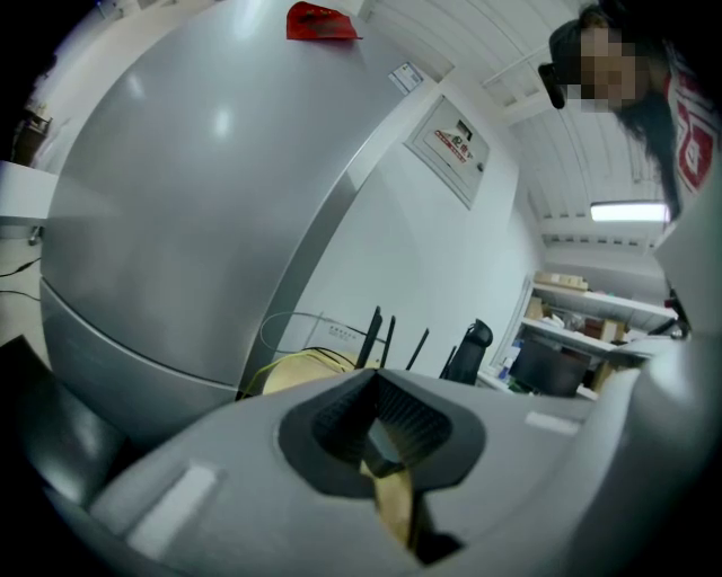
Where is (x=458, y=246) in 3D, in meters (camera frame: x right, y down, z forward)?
(0.443, -0.187, 0.734)

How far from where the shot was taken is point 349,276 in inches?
23.25

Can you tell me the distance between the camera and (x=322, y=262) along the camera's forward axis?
0.552 metres

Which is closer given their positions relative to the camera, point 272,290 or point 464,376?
point 272,290

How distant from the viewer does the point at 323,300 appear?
573 millimetres

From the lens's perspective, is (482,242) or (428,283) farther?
(482,242)

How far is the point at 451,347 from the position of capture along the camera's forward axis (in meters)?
0.832

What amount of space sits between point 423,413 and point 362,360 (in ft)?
0.667

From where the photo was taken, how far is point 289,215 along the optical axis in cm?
22.4

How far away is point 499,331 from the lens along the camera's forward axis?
139.5cm

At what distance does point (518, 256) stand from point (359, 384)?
6.603 ft

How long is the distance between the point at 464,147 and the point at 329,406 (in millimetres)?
1112

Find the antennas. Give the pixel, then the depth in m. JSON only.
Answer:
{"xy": [373, 333], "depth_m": 0.258}

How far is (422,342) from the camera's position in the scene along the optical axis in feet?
1.376

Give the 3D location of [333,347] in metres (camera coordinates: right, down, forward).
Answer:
(-0.114, 0.226, 0.591)

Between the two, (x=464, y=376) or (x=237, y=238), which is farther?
(x=464, y=376)

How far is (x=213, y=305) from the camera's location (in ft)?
0.642

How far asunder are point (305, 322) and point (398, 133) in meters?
0.834
